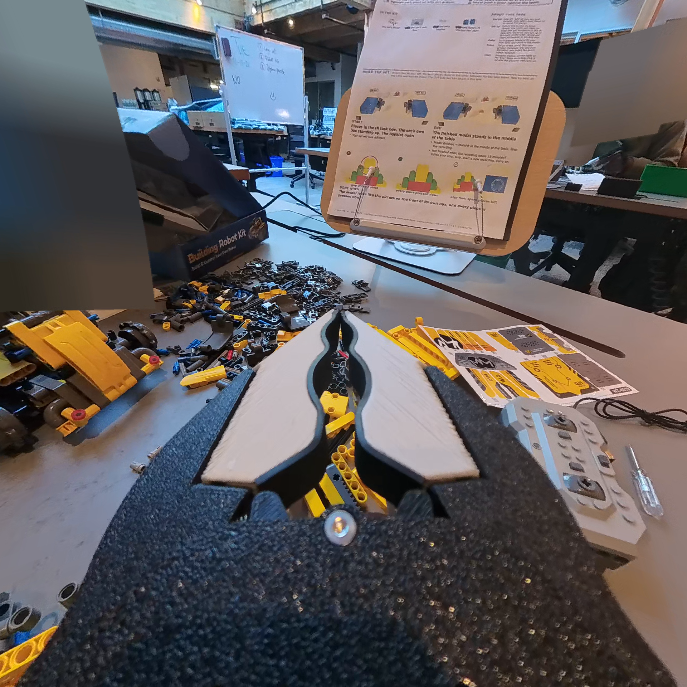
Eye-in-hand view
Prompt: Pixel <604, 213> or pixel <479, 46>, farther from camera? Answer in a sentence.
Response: In this photo, of pixel <604, 213> and pixel <479, 46>, the more distant one is pixel <604, 213>.

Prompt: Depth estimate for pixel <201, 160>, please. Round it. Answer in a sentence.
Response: From the lens, pixel <201, 160> is about 41 cm away.

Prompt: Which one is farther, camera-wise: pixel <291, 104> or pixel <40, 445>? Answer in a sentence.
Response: Between pixel <291, 104> and pixel <40, 445>, the object deeper in the scene is pixel <291, 104>.

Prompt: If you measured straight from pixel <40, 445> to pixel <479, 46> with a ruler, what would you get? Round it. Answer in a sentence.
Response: Measured point to point, pixel <40, 445> and pixel <479, 46> are 72 cm apart.

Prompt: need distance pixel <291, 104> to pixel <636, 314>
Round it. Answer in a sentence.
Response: A straight line from pixel <291, 104> to pixel <636, 314> would be 361 cm long.

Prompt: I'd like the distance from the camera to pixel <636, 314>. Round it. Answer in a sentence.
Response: The estimated depth of pixel <636, 314> from the camera is 43 cm.

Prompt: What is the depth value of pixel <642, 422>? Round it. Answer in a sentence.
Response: The photo places pixel <642, 422> at a depth of 26 cm.

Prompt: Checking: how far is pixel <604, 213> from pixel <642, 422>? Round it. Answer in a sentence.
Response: Between pixel <604, 213> and pixel <642, 422>, the distance is 149 cm.

